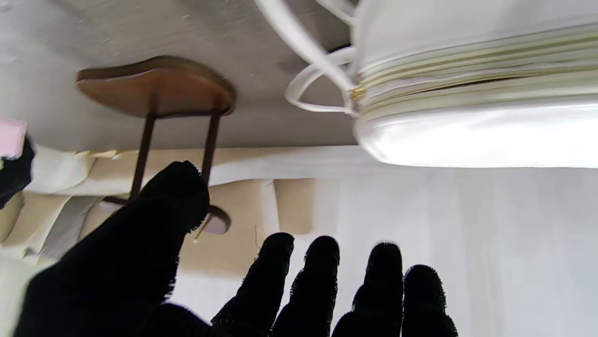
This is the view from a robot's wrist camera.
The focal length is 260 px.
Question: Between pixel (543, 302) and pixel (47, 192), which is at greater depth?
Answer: pixel (47, 192)

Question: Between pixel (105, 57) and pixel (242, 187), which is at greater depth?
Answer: pixel (242, 187)

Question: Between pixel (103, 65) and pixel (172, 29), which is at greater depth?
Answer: pixel (103, 65)

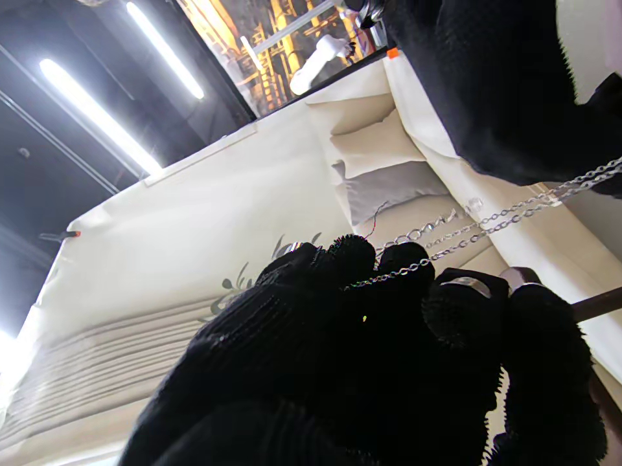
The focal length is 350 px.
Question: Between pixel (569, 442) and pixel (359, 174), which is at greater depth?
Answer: pixel (359, 174)

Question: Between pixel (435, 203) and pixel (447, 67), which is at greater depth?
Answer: pixel (435, 203)

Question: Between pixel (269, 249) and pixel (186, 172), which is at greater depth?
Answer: pixel (186, 172)

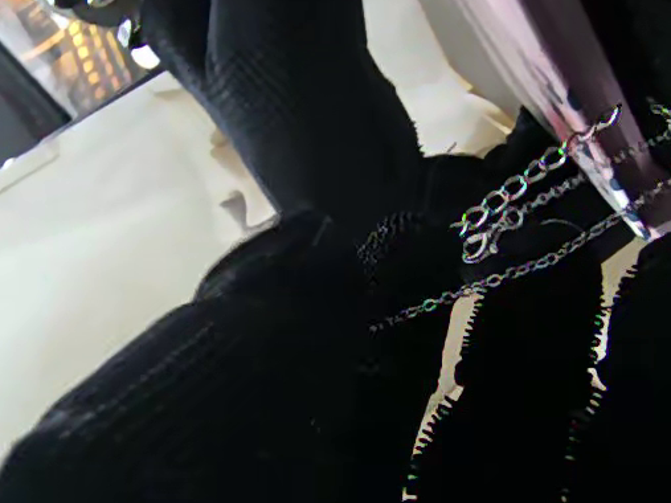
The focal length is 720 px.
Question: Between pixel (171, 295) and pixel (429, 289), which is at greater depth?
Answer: pixel (171, 295)

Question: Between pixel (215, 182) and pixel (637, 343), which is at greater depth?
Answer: pixel (215, 182)

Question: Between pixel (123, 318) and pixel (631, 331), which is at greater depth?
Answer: pixel (123, 318)

